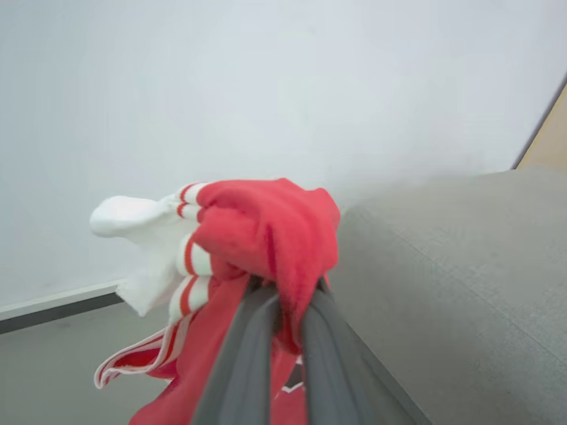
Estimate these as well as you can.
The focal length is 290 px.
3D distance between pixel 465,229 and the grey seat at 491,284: 12.0 cm
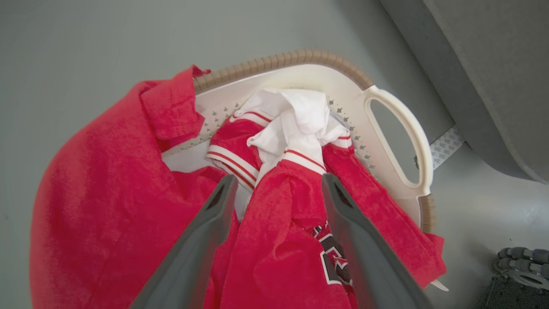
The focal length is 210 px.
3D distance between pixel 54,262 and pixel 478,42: 48.5 cm
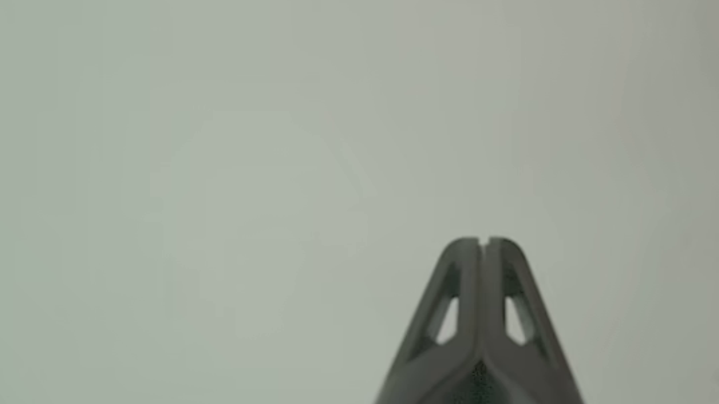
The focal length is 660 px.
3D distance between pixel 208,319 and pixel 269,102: 27.9 cm
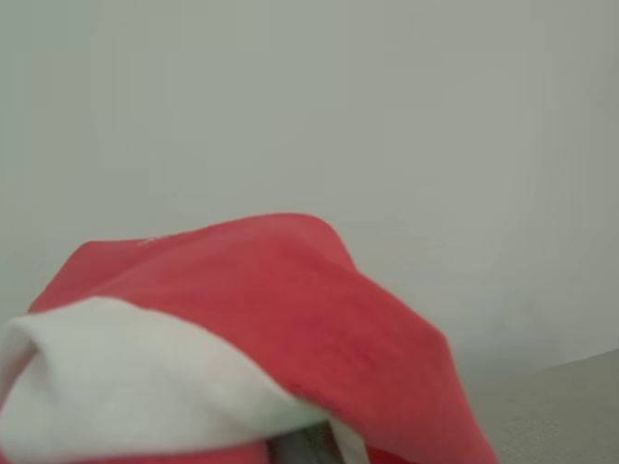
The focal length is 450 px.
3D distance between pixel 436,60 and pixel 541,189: 28.0 cm
